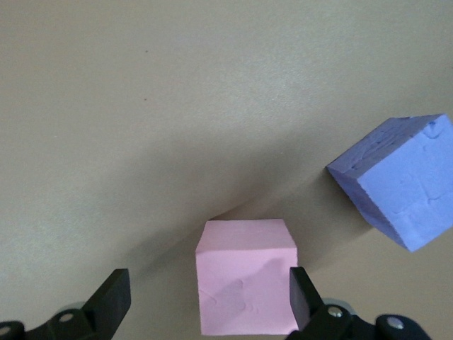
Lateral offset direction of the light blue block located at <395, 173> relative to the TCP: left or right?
right
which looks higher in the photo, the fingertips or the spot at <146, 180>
the spot at <146, 180>
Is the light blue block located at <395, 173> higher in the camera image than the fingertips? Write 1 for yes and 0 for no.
1
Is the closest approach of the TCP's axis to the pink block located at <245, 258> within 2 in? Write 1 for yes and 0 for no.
1
